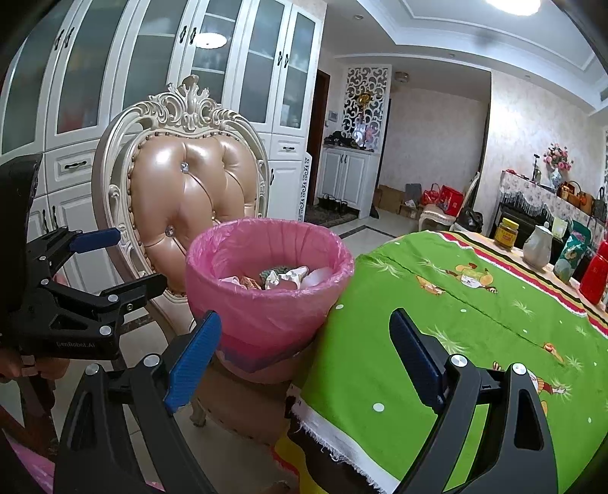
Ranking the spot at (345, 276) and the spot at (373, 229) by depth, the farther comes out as the spot at (373, 229).
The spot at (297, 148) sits 1.87 m from the camera.
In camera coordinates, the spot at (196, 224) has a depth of 0.45 m.
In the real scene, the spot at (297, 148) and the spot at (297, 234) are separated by 1.66 m, point to point.
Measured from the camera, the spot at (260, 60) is 1.21 m away.
